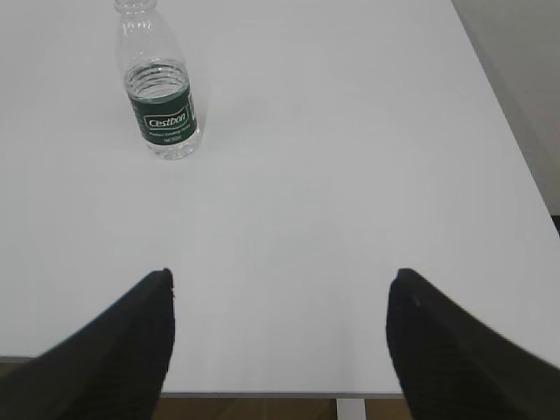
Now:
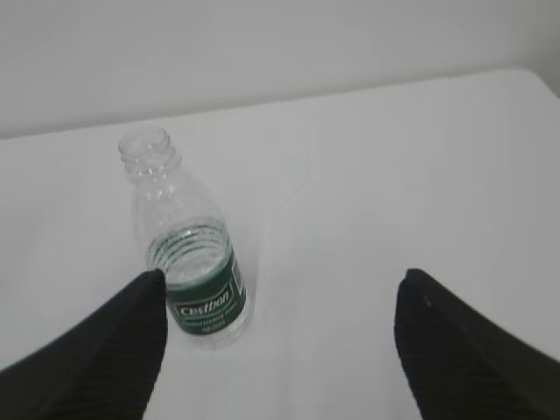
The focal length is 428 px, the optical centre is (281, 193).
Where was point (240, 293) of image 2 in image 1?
[193, 119]
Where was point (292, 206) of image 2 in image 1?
[239, 72]
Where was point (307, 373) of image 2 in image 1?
[236, 179]
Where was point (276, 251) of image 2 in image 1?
[222, 103]
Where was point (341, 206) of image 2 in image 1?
[278, 76]
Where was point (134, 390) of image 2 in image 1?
on the gripper
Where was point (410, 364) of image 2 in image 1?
on the gripper
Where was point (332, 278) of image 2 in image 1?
[262, 124]
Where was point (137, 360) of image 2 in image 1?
on the gripper
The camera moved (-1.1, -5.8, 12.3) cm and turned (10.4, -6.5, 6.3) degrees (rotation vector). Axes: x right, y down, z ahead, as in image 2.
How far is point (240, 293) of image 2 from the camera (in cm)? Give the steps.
In image 1: (193, 119)
Lens distortion: small
Corrected for the turn = (193, 119) rotated by (-10.4, 6.5, -6.3) degrees = (240, 205)
Shift in y = 205 - 293 = -88 px
Pixels from centre = 205 - 193 = 12 px
Depth = (focal length · move down - pixels from centre · move ahead) / shift = (428 · (-5.8) - 12 · 12.3) / (-88) = (-2482.4 - 147.6) / (-88) = -2630 / (-88) = 29.9 cm
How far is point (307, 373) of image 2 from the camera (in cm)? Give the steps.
In image 1: (236, 179)
Lens distortion: small
Corrected for the turn = (236, 179) rotated by (-10.4, 6.5, -6.3) degrees = (288, 259)
Shift in y = 259 - 373 = -114 px
Pixels from centre = 259 - 193 = 66 px
Depth = (focal length · move down - pixels from centre · move ahead) / shift = (428 · (-5.8) - 66 · 12.3) / (-114) = (-2482.4 - 811.8) / (-114) = -3294.2 / (-114) = 28.9 cm
